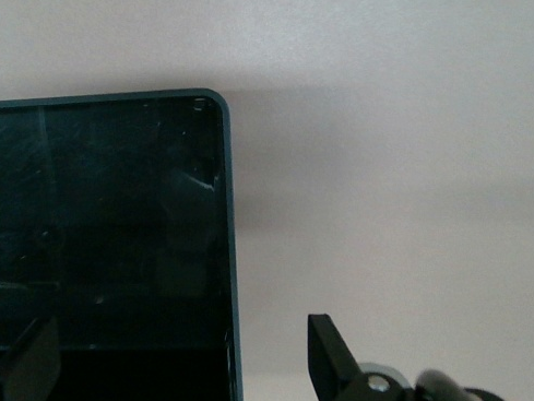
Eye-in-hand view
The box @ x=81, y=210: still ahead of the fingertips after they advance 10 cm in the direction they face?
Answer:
yes
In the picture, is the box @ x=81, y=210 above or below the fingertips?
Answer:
above
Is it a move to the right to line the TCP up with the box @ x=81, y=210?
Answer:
no
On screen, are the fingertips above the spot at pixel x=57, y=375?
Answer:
yes
